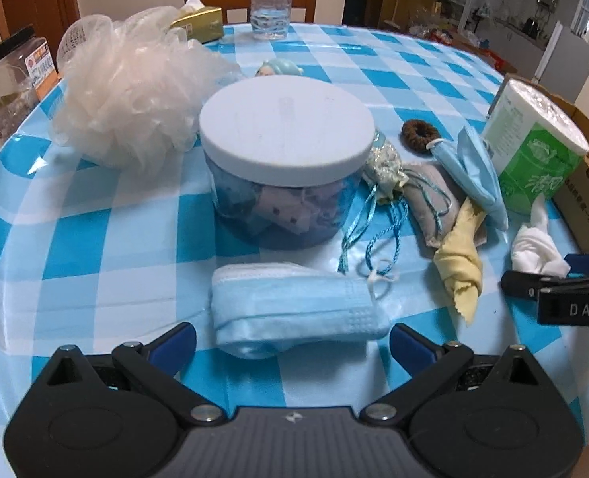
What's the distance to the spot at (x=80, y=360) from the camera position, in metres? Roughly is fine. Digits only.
0.07
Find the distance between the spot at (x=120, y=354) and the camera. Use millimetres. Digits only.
81
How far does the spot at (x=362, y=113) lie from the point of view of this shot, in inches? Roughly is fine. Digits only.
6
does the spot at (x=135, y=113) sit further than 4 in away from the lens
yes
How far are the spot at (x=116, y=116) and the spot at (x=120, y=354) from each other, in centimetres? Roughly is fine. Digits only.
15
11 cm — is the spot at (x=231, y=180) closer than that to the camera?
no
